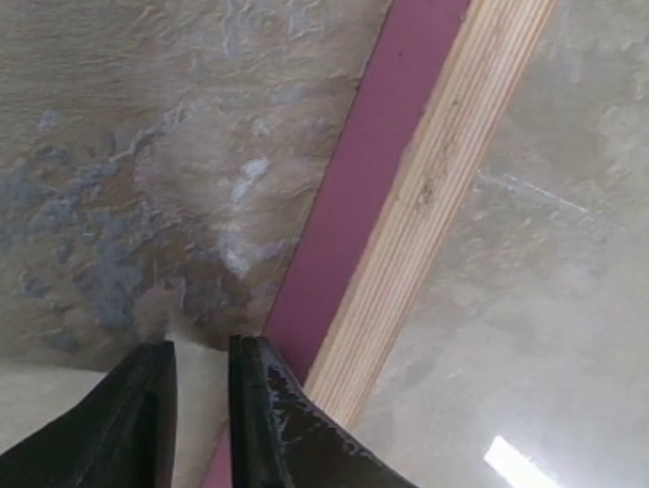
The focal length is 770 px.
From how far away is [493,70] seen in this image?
12.6 centimetres

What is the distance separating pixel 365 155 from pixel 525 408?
0.335 ft

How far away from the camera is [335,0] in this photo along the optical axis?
0.414 feet

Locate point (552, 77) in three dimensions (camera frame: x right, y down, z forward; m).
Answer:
(0.044, -0.033, 0.153)

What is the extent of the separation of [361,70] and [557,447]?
13.7 cm

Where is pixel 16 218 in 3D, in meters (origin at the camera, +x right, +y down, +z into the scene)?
(-0.051, -0.004, 0.122)

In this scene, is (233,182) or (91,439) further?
(233,182)

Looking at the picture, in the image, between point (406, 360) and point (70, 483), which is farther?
point (406, 360)

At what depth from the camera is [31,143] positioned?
117 mm

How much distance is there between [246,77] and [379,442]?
10.2 centimetres

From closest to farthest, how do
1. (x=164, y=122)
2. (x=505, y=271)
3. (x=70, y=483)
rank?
(x=70, y=483)
(x=164, y=122)
(x=505, y=271)

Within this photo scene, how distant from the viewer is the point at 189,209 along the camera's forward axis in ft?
0.443

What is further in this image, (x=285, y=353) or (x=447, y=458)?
(x=447, y=458)

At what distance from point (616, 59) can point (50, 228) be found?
0.375 feet

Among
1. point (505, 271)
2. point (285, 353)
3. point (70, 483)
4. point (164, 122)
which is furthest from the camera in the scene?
point (505, 271)

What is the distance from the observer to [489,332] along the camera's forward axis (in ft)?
0.606

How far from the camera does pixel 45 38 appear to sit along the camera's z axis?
0.110 metres

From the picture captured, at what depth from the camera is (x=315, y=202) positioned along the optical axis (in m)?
0.145

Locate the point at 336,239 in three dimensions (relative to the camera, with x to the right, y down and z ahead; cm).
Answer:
(0.2, -0.1, 14.0)

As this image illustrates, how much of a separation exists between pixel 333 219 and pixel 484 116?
0.105ft

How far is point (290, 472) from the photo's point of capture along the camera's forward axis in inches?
3.25

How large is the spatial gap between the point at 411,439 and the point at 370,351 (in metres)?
0.057

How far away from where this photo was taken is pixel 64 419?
0.317 feet
